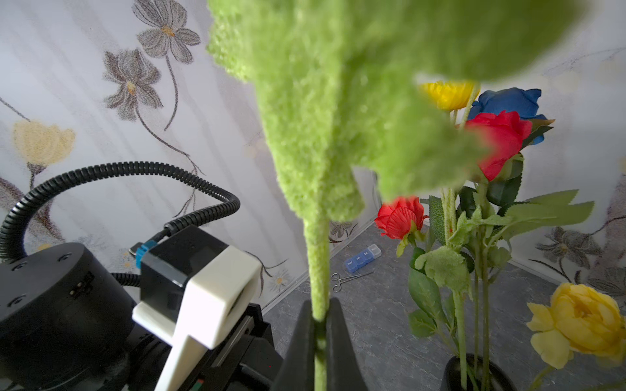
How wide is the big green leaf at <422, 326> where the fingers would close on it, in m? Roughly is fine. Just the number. 0.03
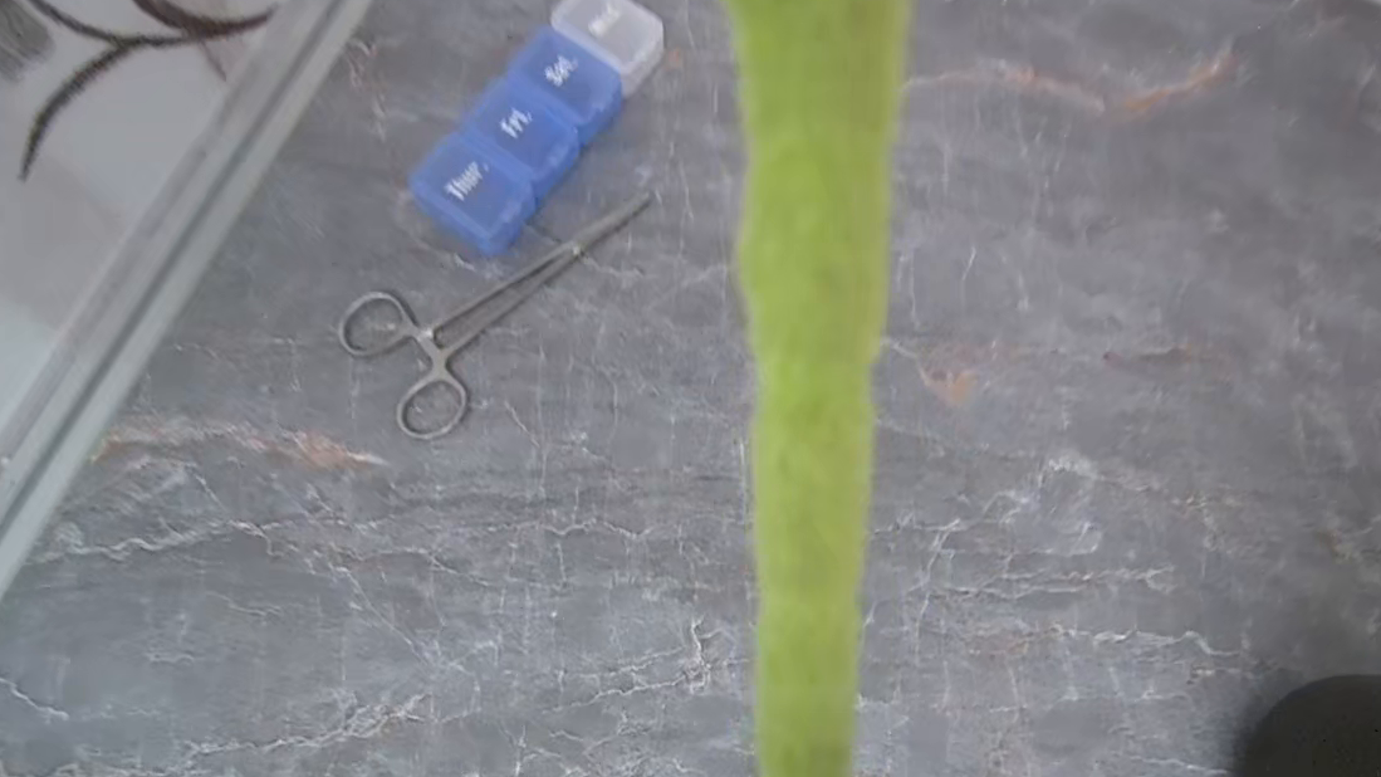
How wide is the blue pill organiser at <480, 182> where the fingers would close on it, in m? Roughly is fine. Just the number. 0.04
